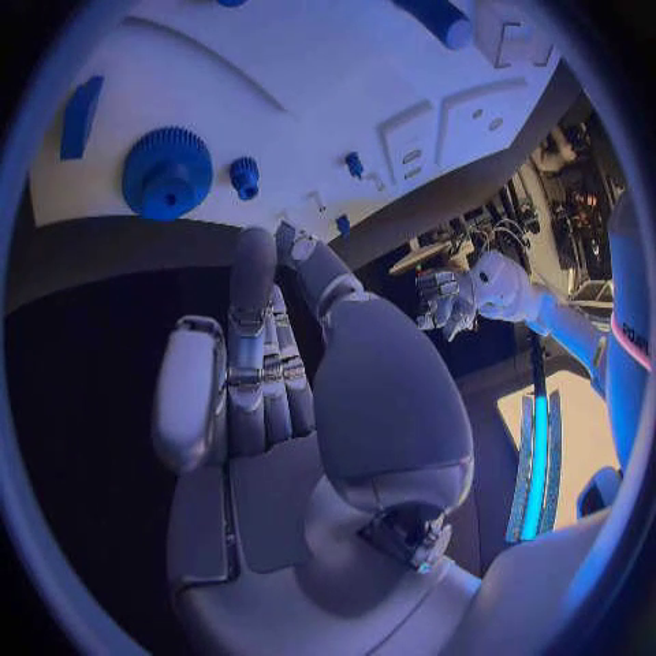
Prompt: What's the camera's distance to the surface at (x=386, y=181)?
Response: 21.0 cm

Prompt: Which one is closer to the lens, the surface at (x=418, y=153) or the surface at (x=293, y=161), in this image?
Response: the surface at (x=293, y=161)

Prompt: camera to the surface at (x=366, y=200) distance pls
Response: 24.4 cm

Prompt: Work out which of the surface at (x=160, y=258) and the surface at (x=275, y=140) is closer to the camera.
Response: the surface at (x=275, y=140)

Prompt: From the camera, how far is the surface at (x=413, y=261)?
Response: 147.1 cm

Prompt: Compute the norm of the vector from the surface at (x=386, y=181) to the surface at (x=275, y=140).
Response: 16.7 cm

